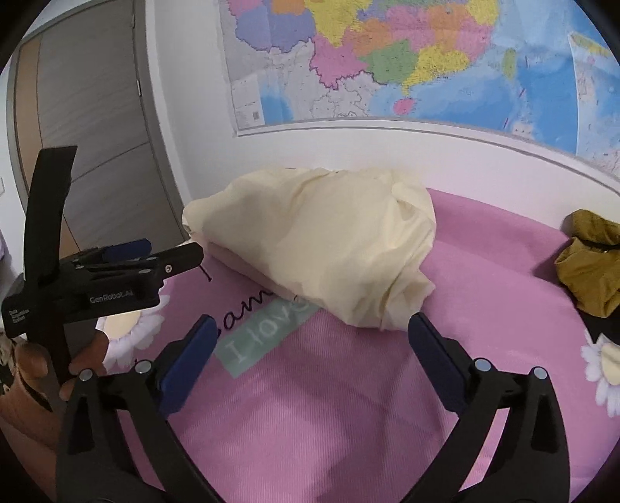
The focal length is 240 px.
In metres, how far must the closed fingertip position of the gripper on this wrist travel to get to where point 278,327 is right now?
0.114

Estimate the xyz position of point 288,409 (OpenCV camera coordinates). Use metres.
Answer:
(-0.018, 0.116, 0.161)

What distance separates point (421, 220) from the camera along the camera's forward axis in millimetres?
244

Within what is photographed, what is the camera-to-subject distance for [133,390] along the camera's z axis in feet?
0.173

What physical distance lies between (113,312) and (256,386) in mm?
135

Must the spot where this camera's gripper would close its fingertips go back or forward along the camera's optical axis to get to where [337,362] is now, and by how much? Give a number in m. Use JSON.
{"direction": "forward", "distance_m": 0.060}

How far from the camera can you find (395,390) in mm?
154

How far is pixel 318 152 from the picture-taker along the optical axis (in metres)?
0.464

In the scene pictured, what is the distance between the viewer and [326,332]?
21.9 cm

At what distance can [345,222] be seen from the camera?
234 mm

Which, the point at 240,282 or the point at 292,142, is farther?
the point at 292,142

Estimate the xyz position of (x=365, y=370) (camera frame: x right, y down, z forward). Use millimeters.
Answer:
(43, 90, 177)

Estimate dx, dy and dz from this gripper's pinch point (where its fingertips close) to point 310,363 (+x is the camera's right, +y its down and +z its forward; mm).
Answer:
(-1, 53, 64)

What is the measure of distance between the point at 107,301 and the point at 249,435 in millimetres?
137

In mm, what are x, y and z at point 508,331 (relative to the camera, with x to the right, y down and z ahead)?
(182, 68, 162)

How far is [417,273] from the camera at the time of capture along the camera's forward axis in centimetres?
20.5

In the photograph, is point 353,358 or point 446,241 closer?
point 353,358

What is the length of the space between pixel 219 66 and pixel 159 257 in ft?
2.325

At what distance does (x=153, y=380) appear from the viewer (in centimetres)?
6.2

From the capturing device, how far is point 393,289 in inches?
7.49

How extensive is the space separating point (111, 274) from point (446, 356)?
154 millimetres

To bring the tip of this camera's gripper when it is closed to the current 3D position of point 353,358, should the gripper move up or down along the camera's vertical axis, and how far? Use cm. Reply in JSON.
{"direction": "down", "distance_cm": 4.7}

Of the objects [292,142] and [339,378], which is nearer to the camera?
[339,378]

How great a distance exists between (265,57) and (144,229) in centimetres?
115.0

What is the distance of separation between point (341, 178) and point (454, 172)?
170 millimetres

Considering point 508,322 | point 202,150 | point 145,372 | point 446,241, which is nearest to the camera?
point 145,372

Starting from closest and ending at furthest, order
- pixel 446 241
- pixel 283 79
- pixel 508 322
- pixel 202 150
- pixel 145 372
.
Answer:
pixel 145 372 < pixel 508 322 < pixel 446 241 < pixel 283 79 < pixel 202 150
